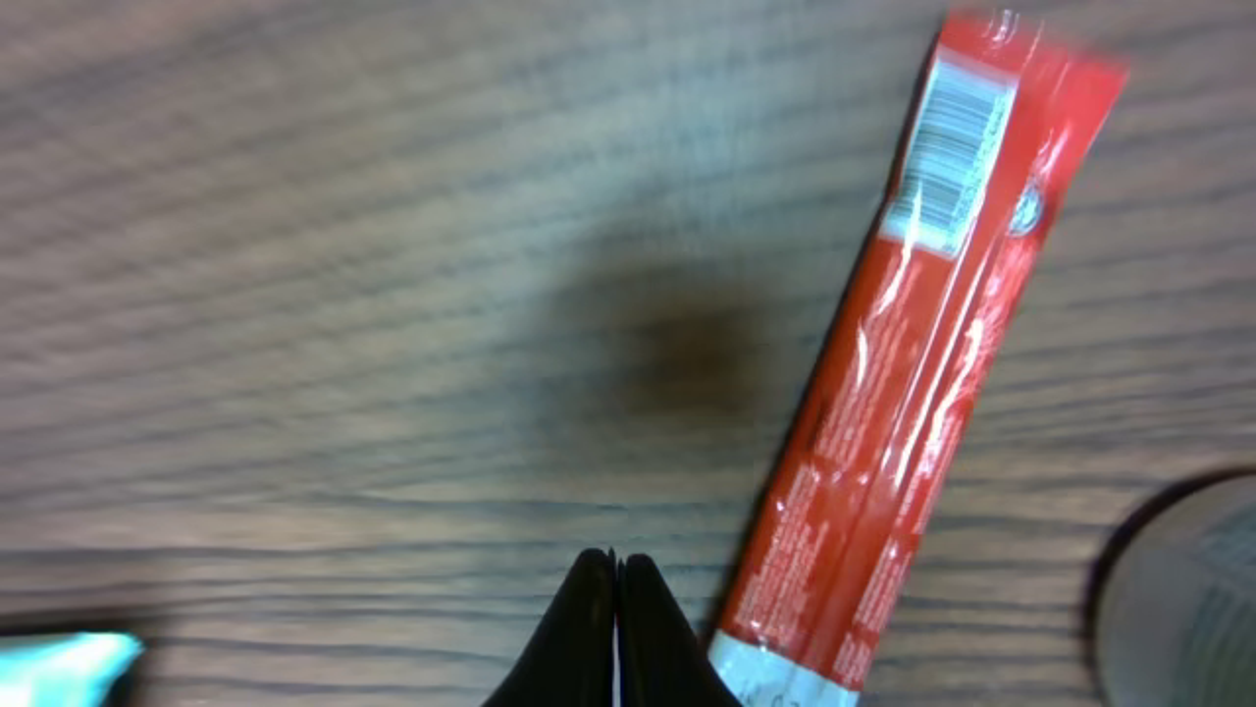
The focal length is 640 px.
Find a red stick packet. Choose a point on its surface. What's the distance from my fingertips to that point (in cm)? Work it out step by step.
Where the fingertips would meet: pixel (621, 584), depth ≈ 9.5 cm
Red stick packet: pixel (1017, 97), depth ≈ 11.5 cm
Forward = object depth - fingertip depth = 11.5 - 9.5 = 2.0 cm
Right of the fingertips ≈ 7.2 cm
Down from the fingertips ≈ -8.1 cm
Distance = √(forward² + right² + down²) = √(2.0² + 7.2² + (-8.1)²) = 11.0 cm
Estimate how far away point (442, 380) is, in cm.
13.3
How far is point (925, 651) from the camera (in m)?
0.132
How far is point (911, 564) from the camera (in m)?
0.130
